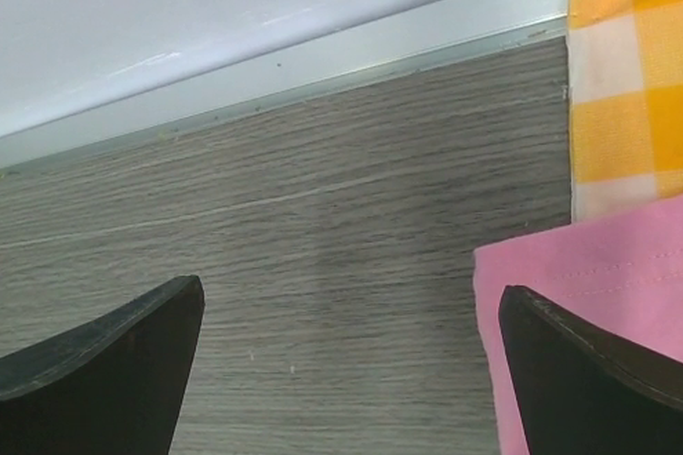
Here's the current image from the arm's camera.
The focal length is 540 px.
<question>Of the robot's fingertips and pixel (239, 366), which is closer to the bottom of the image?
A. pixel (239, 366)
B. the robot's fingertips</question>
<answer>A.</answer>
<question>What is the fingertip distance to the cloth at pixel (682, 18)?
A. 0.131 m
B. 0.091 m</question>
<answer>A.</answer>
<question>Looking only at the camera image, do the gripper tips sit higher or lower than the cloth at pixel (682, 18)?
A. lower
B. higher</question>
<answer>A.</answer>
